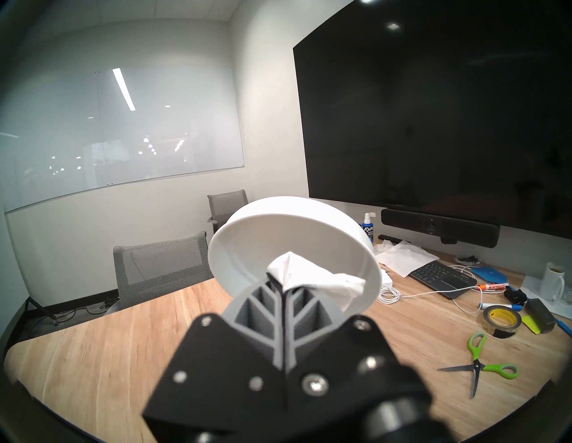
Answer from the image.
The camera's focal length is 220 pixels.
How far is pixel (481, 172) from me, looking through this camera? 22.9 inches.
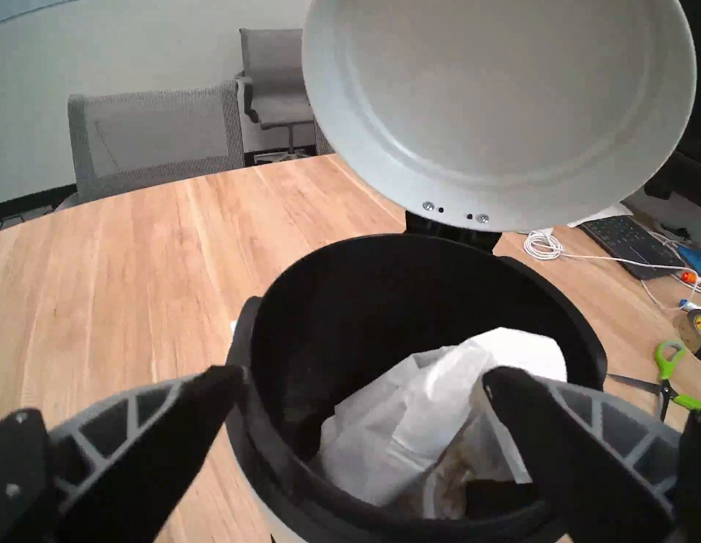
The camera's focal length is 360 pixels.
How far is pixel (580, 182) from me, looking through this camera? 7.2 inches.
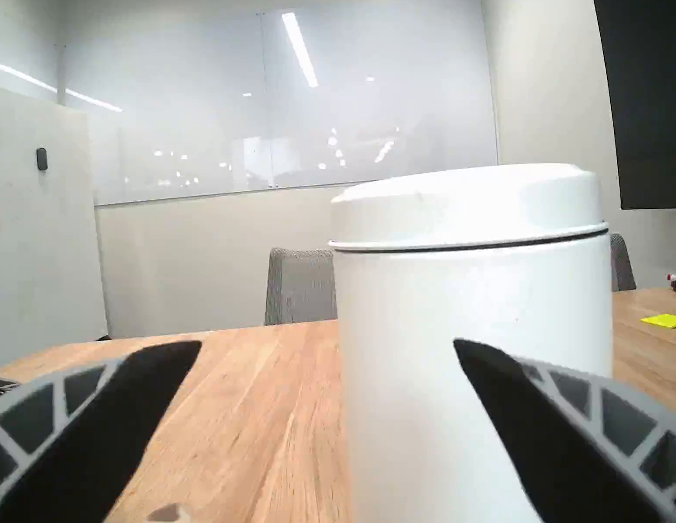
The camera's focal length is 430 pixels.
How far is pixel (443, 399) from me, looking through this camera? 8.0 inches.
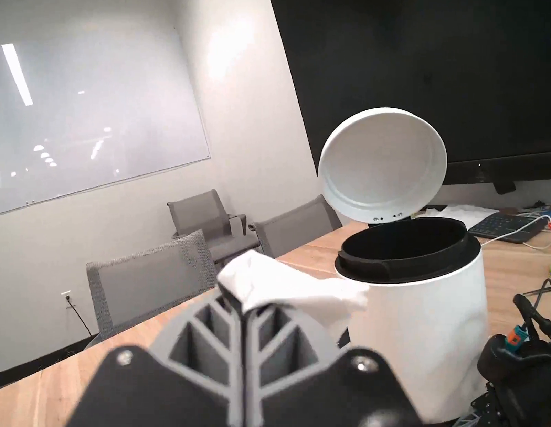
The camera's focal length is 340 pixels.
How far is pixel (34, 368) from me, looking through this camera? 85.4 inches.
